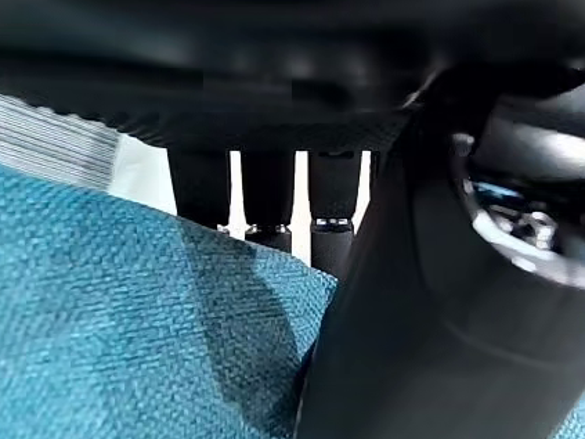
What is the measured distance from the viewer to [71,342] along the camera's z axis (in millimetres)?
80

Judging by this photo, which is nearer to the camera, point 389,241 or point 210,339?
point 389,241

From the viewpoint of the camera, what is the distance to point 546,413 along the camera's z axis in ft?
0.202

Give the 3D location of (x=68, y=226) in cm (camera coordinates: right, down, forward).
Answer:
(-4.1, 0.1, 8.0)

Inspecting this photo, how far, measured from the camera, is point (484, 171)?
0.193ft

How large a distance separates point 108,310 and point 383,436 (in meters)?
0.054

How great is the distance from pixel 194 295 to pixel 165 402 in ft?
0.068

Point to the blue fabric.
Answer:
[98,371]

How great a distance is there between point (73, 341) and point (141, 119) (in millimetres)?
43

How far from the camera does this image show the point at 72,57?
0.055m

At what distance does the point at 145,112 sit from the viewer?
0.219 ft

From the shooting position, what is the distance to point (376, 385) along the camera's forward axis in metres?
0.067

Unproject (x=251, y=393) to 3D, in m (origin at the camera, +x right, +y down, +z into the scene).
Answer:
(-0.008, 0.035, 0.088)

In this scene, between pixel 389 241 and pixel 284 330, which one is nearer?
pixel 389 241

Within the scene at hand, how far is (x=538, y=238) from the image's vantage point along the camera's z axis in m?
0.055

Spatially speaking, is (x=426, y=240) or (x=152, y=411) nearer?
(x=426, y=240)

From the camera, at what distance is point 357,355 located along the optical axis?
0.227ft
